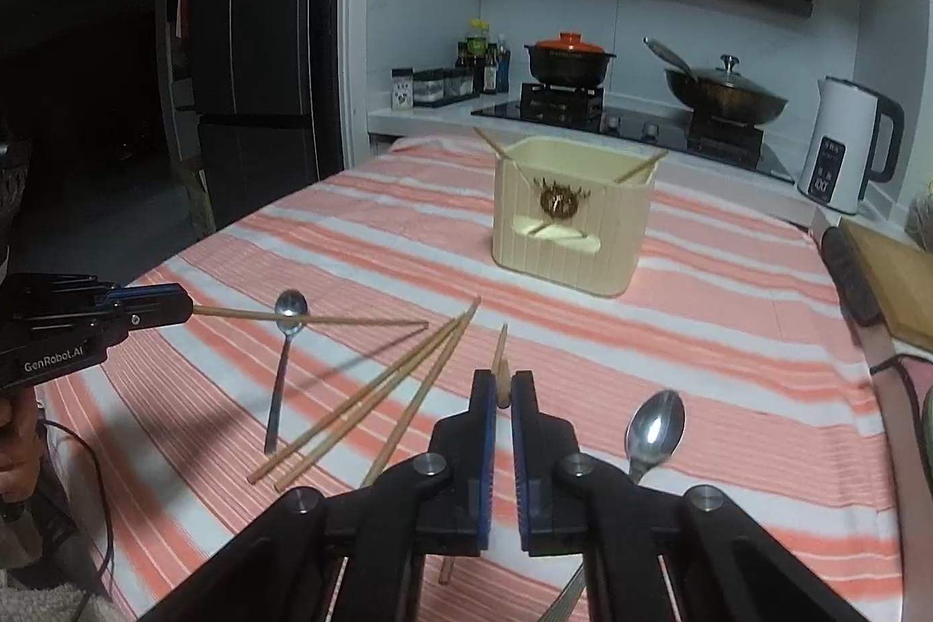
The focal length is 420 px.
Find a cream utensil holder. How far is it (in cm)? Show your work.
Position in the image: (554, 185)
Opposite edges: (494, 199), (645, 229)
Span in the image = √((645 − 494)² + (229 − 199)²) = 154 px
Actual span ≈ 16.0 cm
Distance from the camera = focal length × actual span / span in the image = 420 × 16.0 / 154 = 43.6 cm
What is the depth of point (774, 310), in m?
0.405
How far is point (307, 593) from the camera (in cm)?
4.9
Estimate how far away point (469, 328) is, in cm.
37.9
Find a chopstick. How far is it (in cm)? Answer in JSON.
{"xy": [415, 354], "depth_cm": 34.5}
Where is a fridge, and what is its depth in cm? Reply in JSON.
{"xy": [291, 146], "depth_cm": 105.3}
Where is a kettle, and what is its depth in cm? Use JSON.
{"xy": [837, 173], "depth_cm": 55.1}
